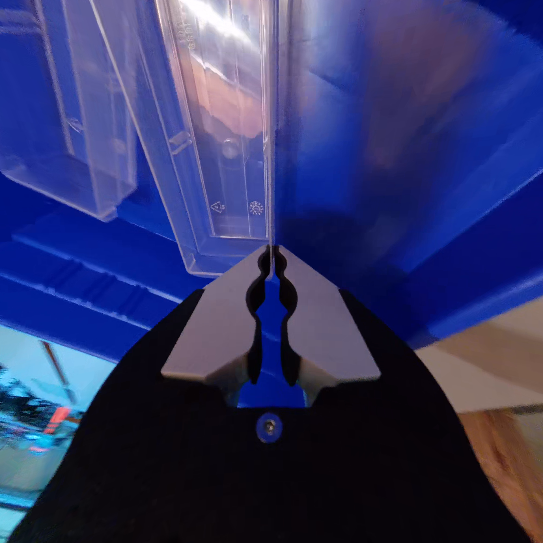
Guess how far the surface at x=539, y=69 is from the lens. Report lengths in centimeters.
9.1 centimeters
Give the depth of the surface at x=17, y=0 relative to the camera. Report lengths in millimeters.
102 millimeters
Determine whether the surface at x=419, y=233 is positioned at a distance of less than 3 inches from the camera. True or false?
False
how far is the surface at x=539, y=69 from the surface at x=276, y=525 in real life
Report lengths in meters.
0.171 meters
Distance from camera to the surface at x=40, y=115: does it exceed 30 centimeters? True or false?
False
